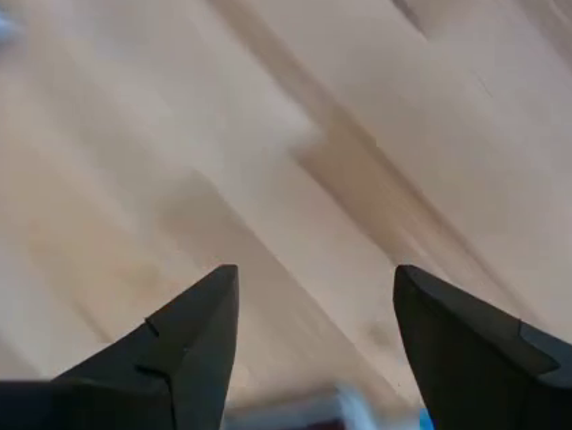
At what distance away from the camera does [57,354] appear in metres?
0.20

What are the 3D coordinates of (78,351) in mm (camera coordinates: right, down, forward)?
(-95, 63, 202)

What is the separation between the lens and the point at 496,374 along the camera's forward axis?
6.7cm

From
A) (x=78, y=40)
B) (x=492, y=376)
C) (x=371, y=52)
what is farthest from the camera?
(x=78, y=40)

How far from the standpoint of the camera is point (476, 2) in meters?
0.13

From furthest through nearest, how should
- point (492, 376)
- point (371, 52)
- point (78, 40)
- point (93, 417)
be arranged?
1. point (78, 40)
2. point (371, 52)
3. point (492, 376)
4. point (93, 417)

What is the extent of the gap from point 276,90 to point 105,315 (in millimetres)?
122

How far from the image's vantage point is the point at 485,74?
0.13 m

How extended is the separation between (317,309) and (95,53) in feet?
0.42

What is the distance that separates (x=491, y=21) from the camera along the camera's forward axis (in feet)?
0.43

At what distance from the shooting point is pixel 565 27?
0.415ft

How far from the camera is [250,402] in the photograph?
0.18 meters

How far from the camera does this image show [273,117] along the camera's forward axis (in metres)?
0.15

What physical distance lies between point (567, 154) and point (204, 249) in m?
0.13

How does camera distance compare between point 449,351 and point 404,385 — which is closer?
point 449,351

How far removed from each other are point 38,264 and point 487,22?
0.651 feet

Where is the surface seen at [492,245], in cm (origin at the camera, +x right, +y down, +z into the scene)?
(6.9, 1.0, 14.6)

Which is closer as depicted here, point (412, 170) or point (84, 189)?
point (412, 170)

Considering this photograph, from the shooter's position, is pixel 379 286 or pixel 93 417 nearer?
pixel 93 417

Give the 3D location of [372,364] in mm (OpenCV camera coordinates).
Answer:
(33, 56, 167)

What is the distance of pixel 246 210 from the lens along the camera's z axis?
16.5cm

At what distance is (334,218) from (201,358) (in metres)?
0.09
